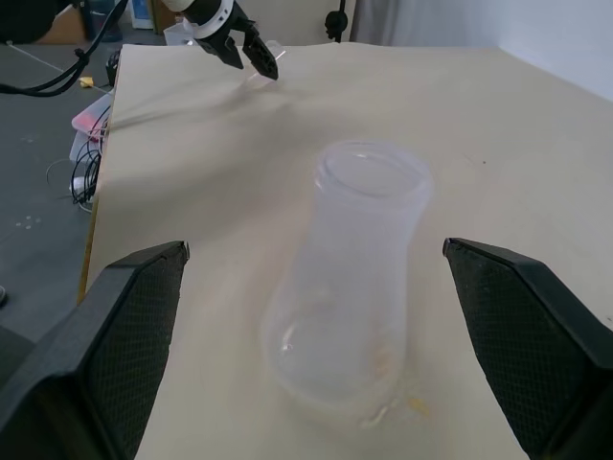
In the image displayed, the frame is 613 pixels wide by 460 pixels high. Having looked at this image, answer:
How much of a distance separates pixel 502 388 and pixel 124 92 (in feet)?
1.676

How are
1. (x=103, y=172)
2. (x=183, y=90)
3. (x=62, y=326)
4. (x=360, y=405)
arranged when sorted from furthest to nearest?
(x=183, y=90)
(x=103, y=172)
(x=360, y=405)
(x=62, y=326)

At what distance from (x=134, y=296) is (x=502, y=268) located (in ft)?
0.232

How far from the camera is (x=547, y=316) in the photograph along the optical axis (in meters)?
0.063

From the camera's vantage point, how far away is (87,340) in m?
0.057

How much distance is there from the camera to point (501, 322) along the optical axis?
0.247 feet

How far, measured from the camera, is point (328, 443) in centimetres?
18.1

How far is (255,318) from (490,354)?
171 millimetres

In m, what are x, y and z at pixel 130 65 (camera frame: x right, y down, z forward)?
(-0.243, -0.232, 0.532)

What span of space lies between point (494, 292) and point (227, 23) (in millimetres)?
428

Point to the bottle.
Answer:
(350, 287)

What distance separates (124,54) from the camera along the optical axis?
566 mm

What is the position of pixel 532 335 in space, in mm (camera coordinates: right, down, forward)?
(41, 19, 66)

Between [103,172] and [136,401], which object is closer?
[136,401]

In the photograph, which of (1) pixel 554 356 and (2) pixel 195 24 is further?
(2) pixel 195 24

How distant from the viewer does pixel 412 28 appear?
103.0 centimetres

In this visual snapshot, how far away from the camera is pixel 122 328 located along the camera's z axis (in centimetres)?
6.3

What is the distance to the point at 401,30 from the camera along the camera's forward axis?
1070 millimetres
